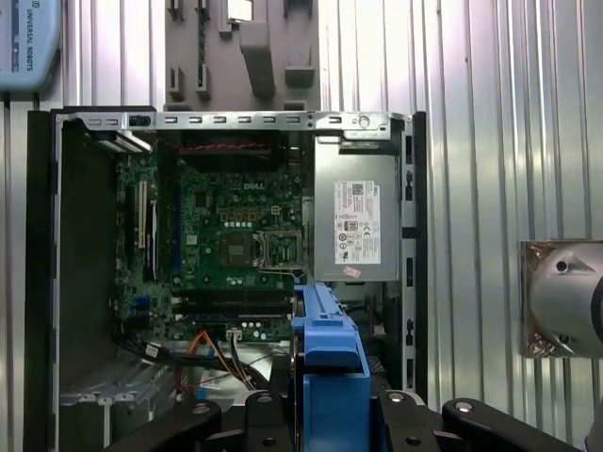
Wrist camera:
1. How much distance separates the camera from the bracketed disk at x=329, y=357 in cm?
12.1
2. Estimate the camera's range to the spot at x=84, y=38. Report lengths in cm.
51.1
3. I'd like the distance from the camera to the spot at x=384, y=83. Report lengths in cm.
51.7
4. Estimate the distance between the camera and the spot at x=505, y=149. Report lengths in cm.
51.8
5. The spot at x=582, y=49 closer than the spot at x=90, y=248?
Nope.
